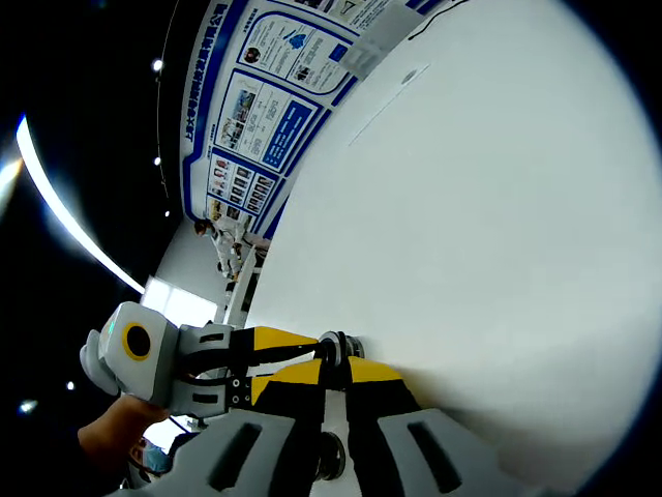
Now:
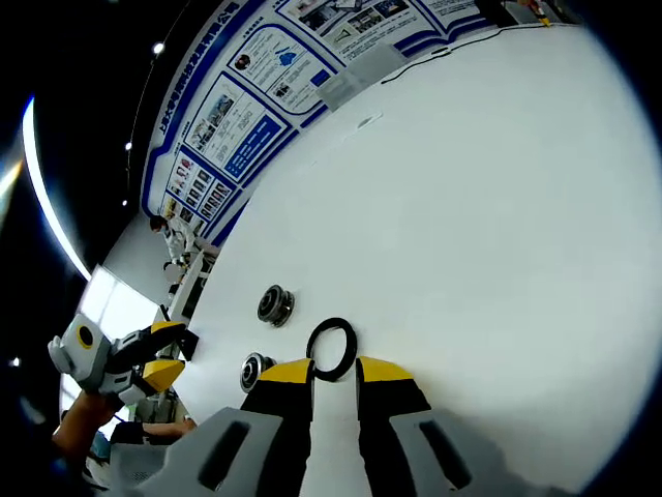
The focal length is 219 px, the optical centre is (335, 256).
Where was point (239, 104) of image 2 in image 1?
[261, 95]
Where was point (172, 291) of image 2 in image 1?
[229, 289]
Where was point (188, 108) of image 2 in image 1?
[210, 111]
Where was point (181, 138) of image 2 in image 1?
[210, 141]
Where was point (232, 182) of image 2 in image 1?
[273, 173]
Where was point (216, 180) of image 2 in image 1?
[257, 174]
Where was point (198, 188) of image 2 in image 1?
[239, 185]
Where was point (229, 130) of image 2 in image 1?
[258, 124]
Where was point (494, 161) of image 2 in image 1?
out of view
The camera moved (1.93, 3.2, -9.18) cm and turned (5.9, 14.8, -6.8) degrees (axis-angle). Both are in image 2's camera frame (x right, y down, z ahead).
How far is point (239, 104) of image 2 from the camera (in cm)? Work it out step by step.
Same point in image 1: (261, 95)
Lens distortion: too large to triangulate
Depth: about 174.8 cm
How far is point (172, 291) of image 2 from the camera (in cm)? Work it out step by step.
Same point in image 1: (229, 289)
Lens distortion: too large to triangulate
Depth: about 247.3 cm
